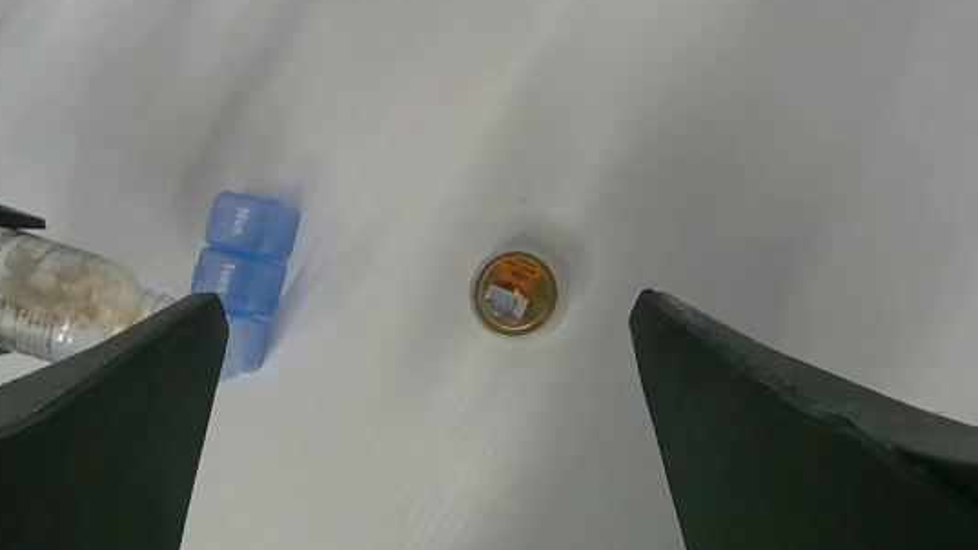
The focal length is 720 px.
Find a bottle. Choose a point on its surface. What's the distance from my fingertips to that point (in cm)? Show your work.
Where the fingertips would meet: pixel (426, 307), depth ≈ 14.9 cm
Bottle: pixel (46, 299), depth ≈ 30.0 cm
Ahead = object depth − fingertip depth = 30.0 − 14.9 = 15.1 cm
Right of the fingertips ≈ -16.2 cm
Down from the fingertips ≈ 1.4 cm
Total distance = √(ahead² + right² + down²) = √(15.1² + (-16.2)² + 1.4²) = 22.2 cm
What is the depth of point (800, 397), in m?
0.088
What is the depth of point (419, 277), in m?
0.329
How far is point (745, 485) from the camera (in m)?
0.098
